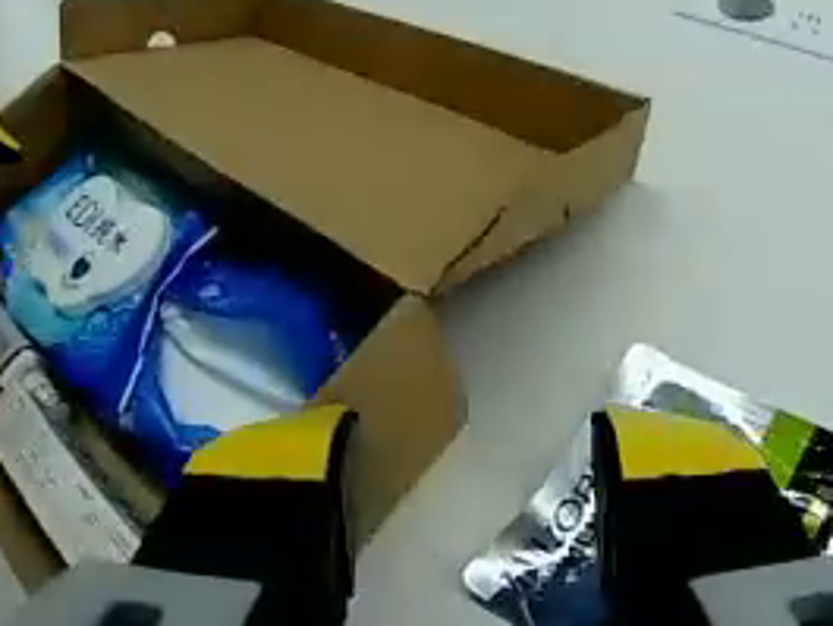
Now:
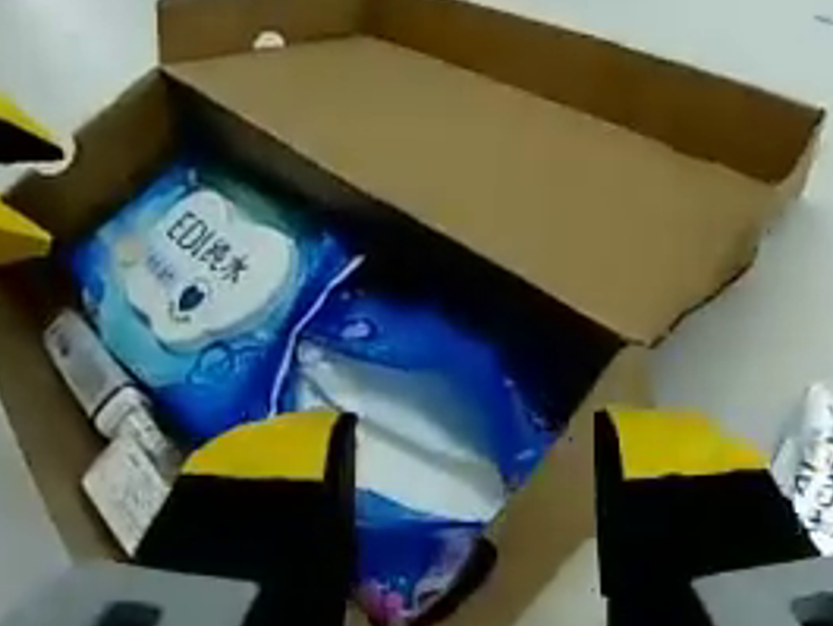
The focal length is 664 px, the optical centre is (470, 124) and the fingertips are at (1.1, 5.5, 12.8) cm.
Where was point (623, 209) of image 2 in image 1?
[441, 185]
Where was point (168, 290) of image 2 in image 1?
[62, 263]
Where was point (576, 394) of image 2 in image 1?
[361, 335]
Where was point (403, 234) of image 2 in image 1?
[254, 209]
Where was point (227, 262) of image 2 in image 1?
[112, 236]
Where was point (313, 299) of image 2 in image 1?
[175, 264]
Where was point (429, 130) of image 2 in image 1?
[286, 119]
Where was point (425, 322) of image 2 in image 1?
[266, 283]
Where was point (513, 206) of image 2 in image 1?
[341, 182]
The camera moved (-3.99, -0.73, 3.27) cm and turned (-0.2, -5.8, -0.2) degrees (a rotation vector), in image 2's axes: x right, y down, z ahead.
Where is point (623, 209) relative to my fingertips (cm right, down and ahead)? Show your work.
Match in image 1: (441, 185)
Lens distortion: small
Without the rotation = (441, 185) rotated by (0.2, 5.8, 0.2) degrees = (508, 183)
Disparity in x = 508 − 623 = -115 px
Pixels from centre = 508 − 470 = 38 px
Depth = (focal length × move right − pixels from centre × move ahead) / disparity = (664 × (-3.99) − 38 × 3.27) / (-115) = (-2649.36 − 124.26) / (-115) = -2773.62 / (-115) = 24.1 cm
Right of the camera ≈ 5.7 cm
Down from the camera ≈ 3.2 cm
From the fingertips = (right, down, depth) − fingertips = (5.7, 3.2, 24.1) − (1.1, 5.5, 12.8) = (4.6, -2.3, 11.3) cm
If I closed now, would that point be between the fingertips? no
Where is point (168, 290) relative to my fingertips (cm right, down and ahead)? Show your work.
Match in image 1: (62, 263)
Lens distortion: too large to triangulate
Estimated depth ≈ 27.6 cm
Right of the camera ≈ -13.9 cm
Down from the camera ≈ 7.7 cm
From the fingertips = (right, down, depth) − fingertips = (-13.9, 7.7, 27.6) − (1.1, 5.5, 12.8) = (-15.0, 2.2, 14.8) cm
If I closed now, would that point be between the fingertips? no
